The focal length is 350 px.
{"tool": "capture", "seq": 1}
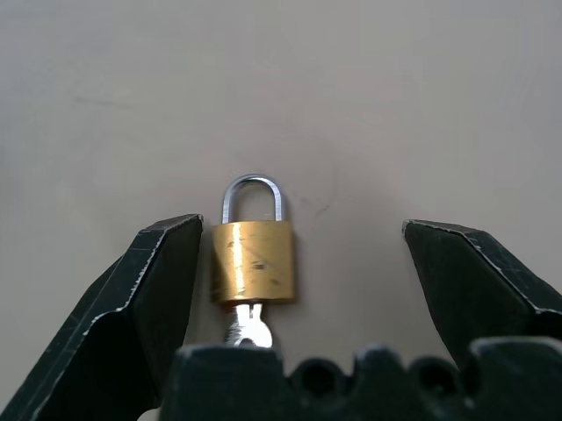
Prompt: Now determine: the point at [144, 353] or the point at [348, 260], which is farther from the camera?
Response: The point at [348, 260], I'd say.

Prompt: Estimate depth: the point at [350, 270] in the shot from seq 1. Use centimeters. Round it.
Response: Around 10 cm.

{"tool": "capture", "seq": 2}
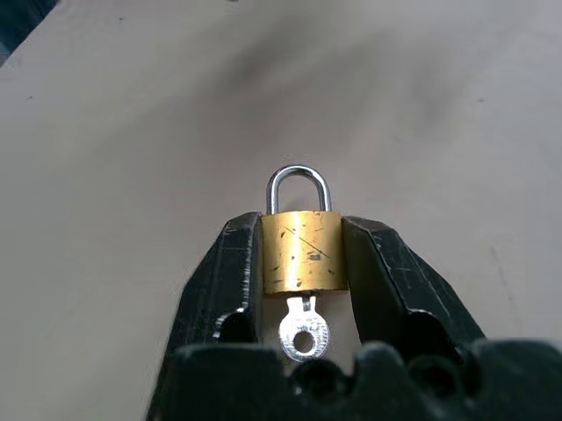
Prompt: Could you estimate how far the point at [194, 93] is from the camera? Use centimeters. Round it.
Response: Close to 15 cm.

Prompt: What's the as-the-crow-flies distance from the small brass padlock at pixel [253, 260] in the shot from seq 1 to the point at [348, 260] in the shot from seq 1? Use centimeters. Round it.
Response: Close to 3 cm.

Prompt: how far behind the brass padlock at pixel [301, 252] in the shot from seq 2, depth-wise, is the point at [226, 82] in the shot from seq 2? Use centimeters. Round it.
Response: 6 cm more distance.

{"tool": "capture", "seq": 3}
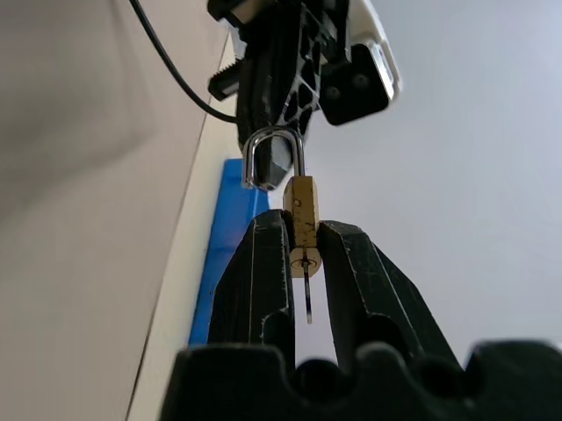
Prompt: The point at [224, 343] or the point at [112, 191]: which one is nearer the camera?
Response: The nearer one is the point at [224, 343].

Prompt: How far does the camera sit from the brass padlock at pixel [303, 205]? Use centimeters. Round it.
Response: That's 10 cm.

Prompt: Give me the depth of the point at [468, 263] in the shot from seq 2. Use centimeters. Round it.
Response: That's 11 cm.

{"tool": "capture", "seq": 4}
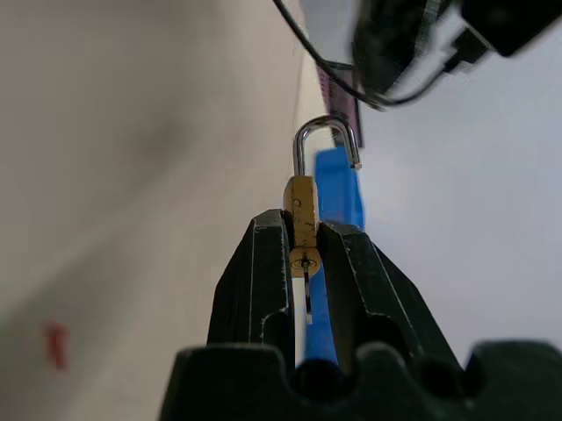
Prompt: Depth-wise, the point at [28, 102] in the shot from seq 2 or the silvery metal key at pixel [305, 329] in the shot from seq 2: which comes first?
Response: That would be the silvery metal key at pixel [305, 329] in the shot from seq 2.

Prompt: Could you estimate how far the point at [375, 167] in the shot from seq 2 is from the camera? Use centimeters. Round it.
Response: Depth: 13 cm.

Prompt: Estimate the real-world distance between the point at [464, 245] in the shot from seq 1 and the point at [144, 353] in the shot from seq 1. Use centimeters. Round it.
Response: I get 7 cm.

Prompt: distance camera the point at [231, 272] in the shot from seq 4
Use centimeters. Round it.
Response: Roughly 7 cm.

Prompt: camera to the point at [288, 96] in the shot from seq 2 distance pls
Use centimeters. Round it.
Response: 15 cm or so.

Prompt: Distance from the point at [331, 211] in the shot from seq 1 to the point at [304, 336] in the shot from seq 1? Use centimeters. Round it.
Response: My estimate is 4 cm.

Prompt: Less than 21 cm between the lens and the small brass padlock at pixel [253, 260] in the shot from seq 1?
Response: yes

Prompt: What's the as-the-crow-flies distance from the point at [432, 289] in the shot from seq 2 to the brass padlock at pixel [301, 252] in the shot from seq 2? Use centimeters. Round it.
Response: roughly 4 cm

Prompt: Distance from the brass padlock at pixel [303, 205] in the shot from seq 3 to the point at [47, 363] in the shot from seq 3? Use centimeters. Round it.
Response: Around 19 cm, point to point.

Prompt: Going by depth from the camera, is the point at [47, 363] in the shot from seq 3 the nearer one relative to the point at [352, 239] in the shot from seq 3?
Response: no

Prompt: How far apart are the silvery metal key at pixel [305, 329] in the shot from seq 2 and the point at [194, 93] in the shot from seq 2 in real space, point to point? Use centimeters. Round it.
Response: 11 cm or so.

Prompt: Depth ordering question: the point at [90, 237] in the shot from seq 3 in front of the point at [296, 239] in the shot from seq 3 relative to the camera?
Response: no

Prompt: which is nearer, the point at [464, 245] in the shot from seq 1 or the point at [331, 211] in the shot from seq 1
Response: The point at [464, 245] in the shot from seq 1 is closer to the camera.

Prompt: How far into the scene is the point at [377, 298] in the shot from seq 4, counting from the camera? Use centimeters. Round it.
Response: Approximately 6 cm.

